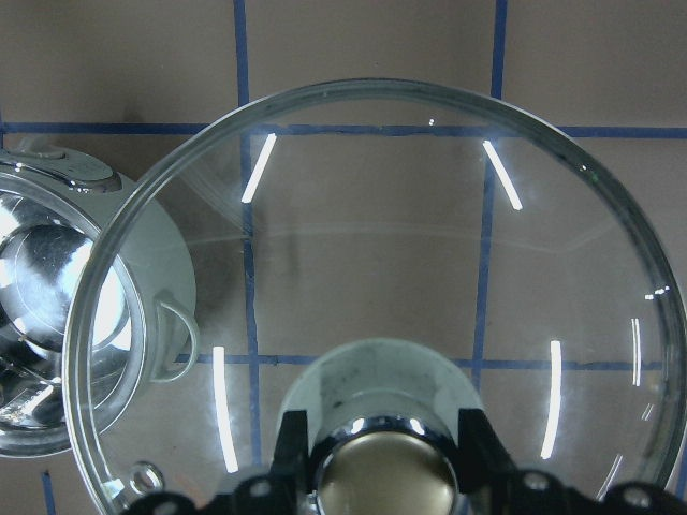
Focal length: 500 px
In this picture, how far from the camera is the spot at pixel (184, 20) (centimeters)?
45.2 cm
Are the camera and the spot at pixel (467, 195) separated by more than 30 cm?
yes
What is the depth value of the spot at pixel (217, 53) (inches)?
18.0 in
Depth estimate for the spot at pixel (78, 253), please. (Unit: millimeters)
465 mm
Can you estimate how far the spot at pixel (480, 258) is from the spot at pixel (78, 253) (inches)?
15.1 in
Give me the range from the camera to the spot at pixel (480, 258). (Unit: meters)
0.495 m
